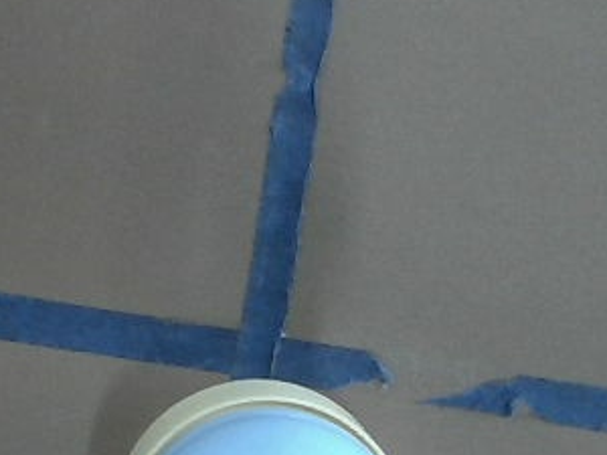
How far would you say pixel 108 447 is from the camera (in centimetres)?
20.6

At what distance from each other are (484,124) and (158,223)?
0.08 meters

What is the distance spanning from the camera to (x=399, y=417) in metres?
0.22

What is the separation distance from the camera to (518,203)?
0.728 feet

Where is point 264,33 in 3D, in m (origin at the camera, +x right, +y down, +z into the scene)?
(-0.009, -0.043, 0.207)

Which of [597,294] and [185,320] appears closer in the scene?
[185,320]

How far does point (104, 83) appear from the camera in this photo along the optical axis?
0.656 ft

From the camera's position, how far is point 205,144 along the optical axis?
20.6 cm

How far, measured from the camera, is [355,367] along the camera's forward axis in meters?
0.22

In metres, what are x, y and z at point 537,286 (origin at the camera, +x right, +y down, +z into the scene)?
(0.052, 0.013, 0.224)

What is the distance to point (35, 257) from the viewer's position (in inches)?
7.86

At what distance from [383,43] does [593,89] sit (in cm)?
5.0

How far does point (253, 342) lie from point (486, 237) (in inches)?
2.28

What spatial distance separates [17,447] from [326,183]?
0.295ft

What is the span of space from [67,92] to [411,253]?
85 millimetres

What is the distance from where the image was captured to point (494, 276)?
222mm

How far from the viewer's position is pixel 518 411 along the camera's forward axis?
0.740ft

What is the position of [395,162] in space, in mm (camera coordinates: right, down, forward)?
(20, -15, 215)

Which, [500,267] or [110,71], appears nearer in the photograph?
[110,71]

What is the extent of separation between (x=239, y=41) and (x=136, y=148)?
0.107 feet
